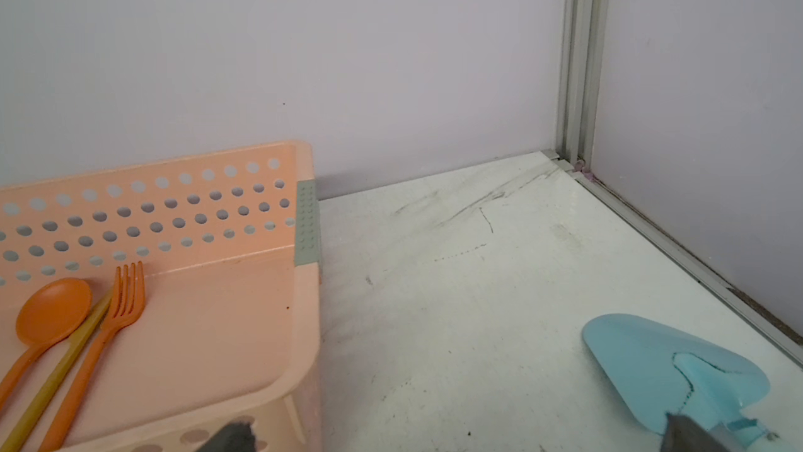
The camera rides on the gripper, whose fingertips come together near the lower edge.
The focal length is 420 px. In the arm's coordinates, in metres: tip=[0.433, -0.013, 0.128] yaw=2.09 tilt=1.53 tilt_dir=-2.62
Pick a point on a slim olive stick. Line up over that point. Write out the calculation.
Slim olive stick: pixel (49, 388)
Spot straight below the gripper: below the picture
Offset right in the picture ≈ -0.229 m
Offset up in the picture ≈ 0.101 m
Picture right, in the arm's axes = (cos(yaw), sin(yaw)) = (cos(2.09), sin(2.09)) = (-0.496, 0.868)
Picture up, in the arm's axes = (-sin(yaw), cos(yaw)) = (-0.868, -0.496)
Move = offset right × picture right + offset up × picture up = -0.229 × (-0.496, 0.868) + 0.101 × (-0.868, -0.496) = (0.026, -0.249) m
New position = tip + move = (0.433, -0.013) + (0.026, -0.249) = (0.459, -0.262) m
Length of the move = √(0.026² + (-0.249)²) = 0.250 m
Already lined up (within 0.02 m)? 0.250 ≥ 0.02, so no
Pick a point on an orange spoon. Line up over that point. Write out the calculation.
Orange spoon: pixel (52, 318)
Spot straight below the gripper: below the picture
Offset right in the picture ≈ -0.259 m
Offset up in the picture ≈ 0.145 m
Picture right, in the arm's axes = (cos(yaw), sin(yaw)) = (cos(2.09), sin(2.09)) = (-0.496, 0.868)
Picture up, in the arm's axes = (-sin(yaw), cos(yaw)) = (-0.868, -0.496)
Move = offset right × picture right + offset up × picture up = -0.259 × (-0.496, 0.868) + 0.145 × (-0.868, -0.496) = (0.003, -0.297) m
New position = tip + move = (0.433, -0.013) + (0.003, -0.297) = (0.436, -0.310) m
Length of the move = √(0.003² + (-0.297)²) = 0.297 m
Already lined up (within 0.02 m)? 0.297 ≥ 0.02, so no
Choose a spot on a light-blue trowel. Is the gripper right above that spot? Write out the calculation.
Light-blue trowel: pixel (665, 367)
Spot straight below the gripper: below the picture
Offset right in the picture ≈ 0.101 m
Offset up in the picture ≈ 0.086 m
Picture right, in the arm's axes = (cos(yaw), sin(yaw)) = (cos(2.09), sin(2.09)) = (-0.496, 0.868)
Picture up, in the arm's axes = (-sin(yaw), cos(yaw)) = (-0.868, -0.496)
Move = offset right × picture right + offset up × picture up = 0.101 × (-0.496, 0.868) + 0.086 × (-0.868, -0.496) = (-0.125, 0.045) m
New position = tip + move = (0.433, -0.013) + (-0.125, 0.045) = (0.308, 0.032) m
Length of the move = √((-0.125)² + 0.045²) = 0.133 m
Lined up (within 0.02 m)? 0.133 ≥ 0.02, so no
